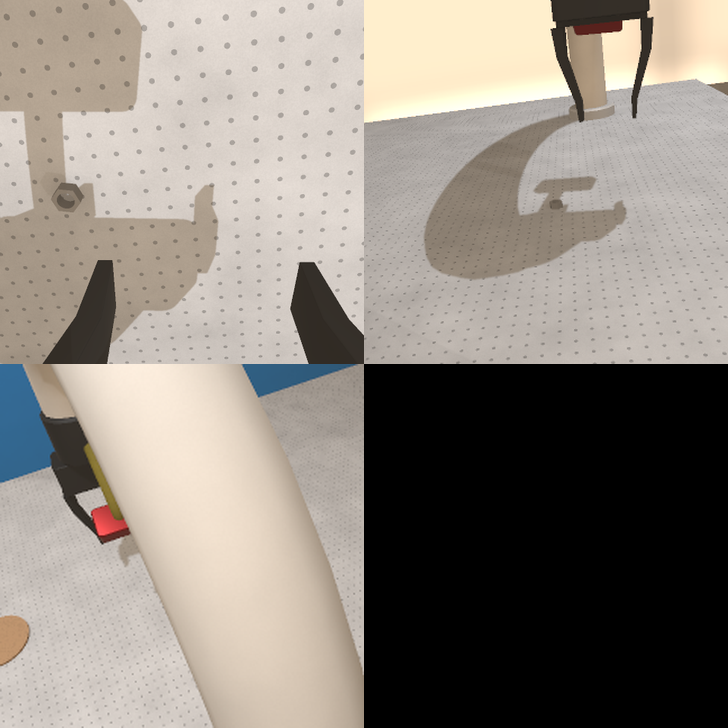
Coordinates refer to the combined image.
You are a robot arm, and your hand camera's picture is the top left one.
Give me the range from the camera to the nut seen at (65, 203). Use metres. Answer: I'd say 0.206 metres.
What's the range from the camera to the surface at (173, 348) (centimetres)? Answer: I'd say 26.5 centimetres.
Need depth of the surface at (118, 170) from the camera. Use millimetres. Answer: Somewhere near 200 millimetres.
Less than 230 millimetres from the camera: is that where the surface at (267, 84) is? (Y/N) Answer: Y.
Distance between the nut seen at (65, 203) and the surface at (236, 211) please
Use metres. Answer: Around 0.087 metres, point to point.
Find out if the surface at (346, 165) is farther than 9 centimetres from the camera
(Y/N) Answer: Y.
